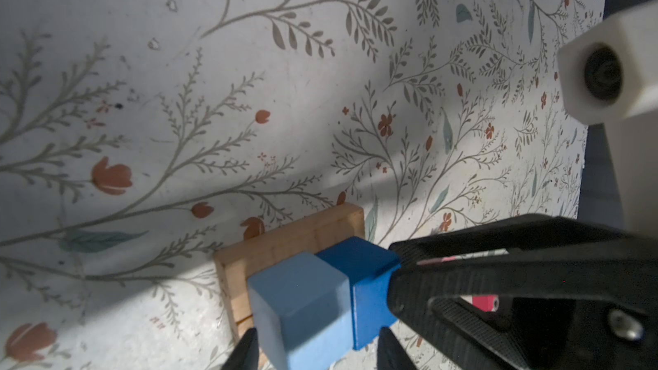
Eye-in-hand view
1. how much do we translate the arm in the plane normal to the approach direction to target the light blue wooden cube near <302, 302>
0.4 centimetres left, 1.2 centimetres up
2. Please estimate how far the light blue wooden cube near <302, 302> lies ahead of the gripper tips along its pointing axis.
0.6 centimetres
